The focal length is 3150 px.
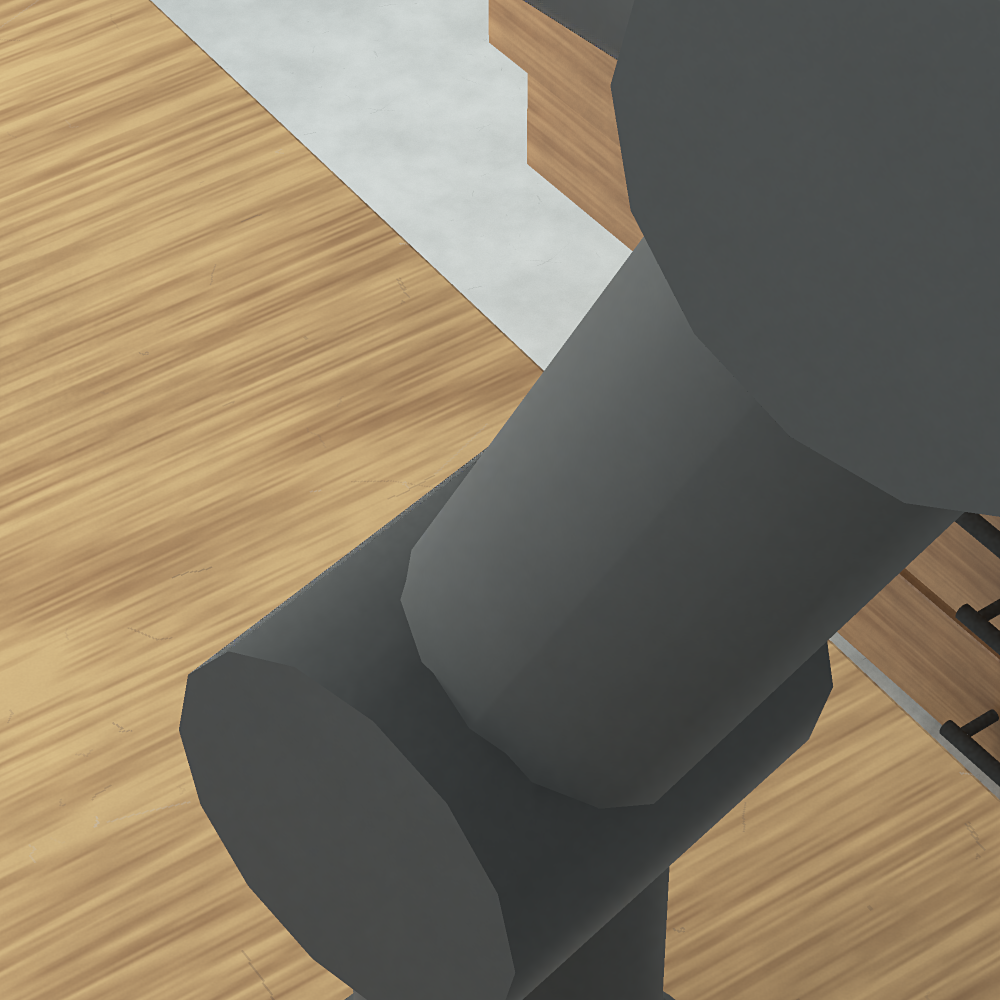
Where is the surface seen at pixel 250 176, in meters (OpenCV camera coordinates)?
(-0.087, -0.113, 1.103)

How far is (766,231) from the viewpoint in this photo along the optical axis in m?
0.445

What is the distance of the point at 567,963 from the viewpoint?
670 mm

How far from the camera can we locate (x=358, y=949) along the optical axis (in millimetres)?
656

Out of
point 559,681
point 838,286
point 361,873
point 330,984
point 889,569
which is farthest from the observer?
point 330,984

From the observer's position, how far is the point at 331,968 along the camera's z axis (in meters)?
0.670

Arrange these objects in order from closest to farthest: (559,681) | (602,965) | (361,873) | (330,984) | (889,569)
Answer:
(889,569), (559,681), (361,873), (602,965), (330,984)

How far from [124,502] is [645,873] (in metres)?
0.376

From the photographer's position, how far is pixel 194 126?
112.4cm

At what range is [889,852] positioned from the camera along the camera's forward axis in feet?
2.892

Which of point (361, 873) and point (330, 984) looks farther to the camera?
point (330, 984)

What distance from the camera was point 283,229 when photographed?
1.082 metres

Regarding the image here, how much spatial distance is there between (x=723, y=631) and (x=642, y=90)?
0.425 feet

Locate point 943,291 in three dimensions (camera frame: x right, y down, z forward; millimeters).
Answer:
(60, -28, 427)

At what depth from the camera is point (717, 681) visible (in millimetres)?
565

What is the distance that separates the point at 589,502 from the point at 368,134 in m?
1.890

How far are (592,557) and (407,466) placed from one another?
452mm

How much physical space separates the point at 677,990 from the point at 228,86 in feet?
1.419

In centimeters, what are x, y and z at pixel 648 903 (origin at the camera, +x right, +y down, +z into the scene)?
(3.2, 8.7, 68.0)

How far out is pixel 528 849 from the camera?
60.7cm

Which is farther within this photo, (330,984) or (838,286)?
(330,984)

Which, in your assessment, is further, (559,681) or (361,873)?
(361,873)

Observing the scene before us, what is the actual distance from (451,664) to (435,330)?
0.450 m
